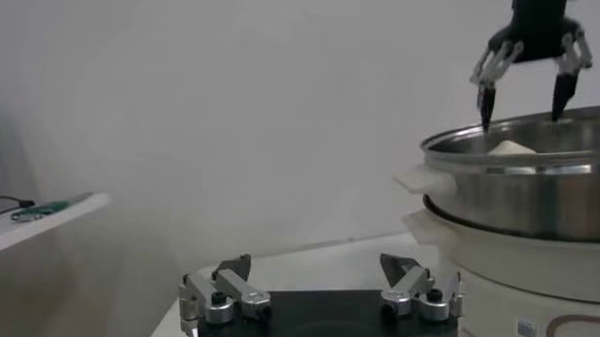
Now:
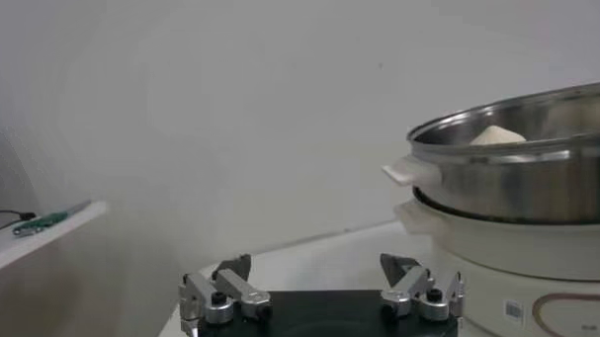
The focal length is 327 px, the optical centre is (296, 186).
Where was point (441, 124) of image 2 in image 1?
[456, 135]
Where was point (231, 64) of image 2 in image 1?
[244, 65]
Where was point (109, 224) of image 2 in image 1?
[109, 218]
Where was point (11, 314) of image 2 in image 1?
[2, 303]
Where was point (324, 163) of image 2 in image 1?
[331, 170]
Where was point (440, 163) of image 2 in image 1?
[454, 172]
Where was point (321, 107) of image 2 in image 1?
[332, 113]
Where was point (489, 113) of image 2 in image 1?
[505, 128]
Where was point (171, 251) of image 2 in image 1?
[169, 249]
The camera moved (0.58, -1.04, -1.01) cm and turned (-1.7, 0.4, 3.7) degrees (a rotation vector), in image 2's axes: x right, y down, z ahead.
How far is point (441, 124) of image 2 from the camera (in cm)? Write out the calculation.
In image 1: (456, 135)
Lens distortion: small
Corrected for the turn = (456, 135) rotated by (1.7, -0.4, -3.7) degrees = (450, 115)
Shift in x = 450 - 441 = 9 px, too small to triangulate
Depth ~ 47.9 cm
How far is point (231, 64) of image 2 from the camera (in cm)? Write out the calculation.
In image 1: (244, 65)
Lens distortion: small
Corrected for the turn = (244, 65) rotated by (1.7, -0.4, -3.7) degrees = (233, 57)
Shift in y = 57 - 64 = -7 px, too small to triangulate
Depth ~ 65.6 cm
